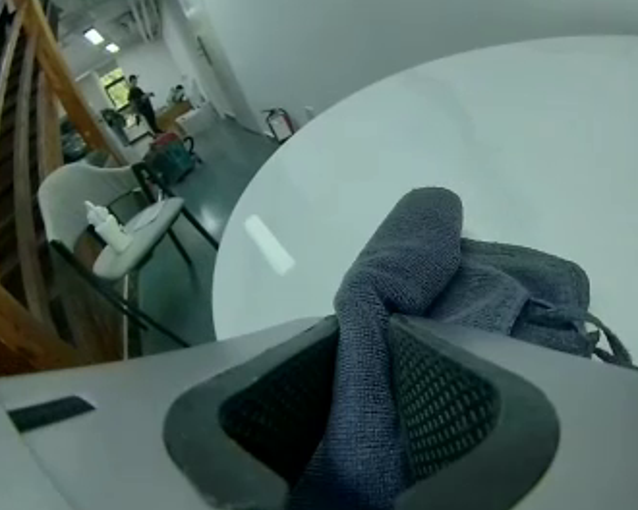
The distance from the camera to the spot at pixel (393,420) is 10 centimeters.
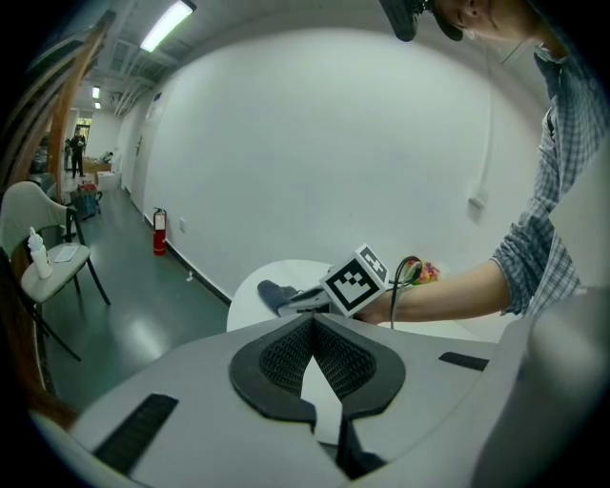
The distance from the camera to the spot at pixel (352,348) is 7 centimeters.
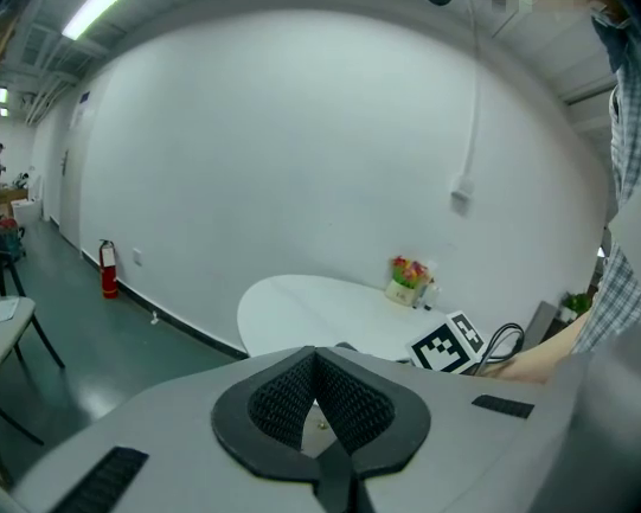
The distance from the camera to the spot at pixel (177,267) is 89 centimeters.
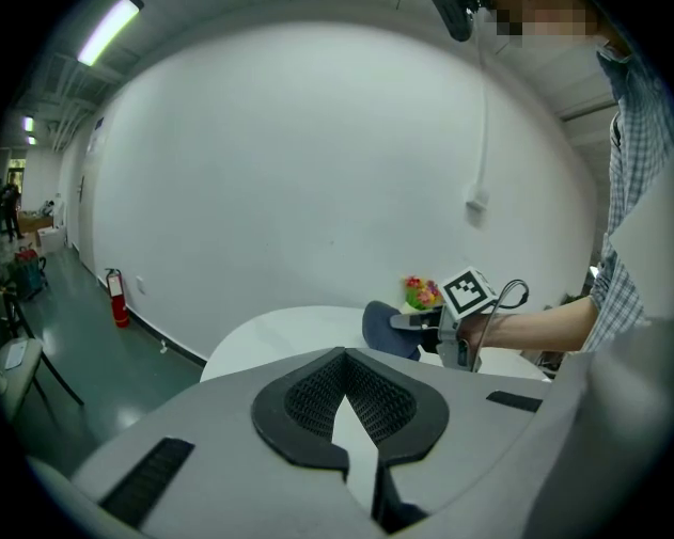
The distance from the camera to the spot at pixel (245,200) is 56 centimeters.
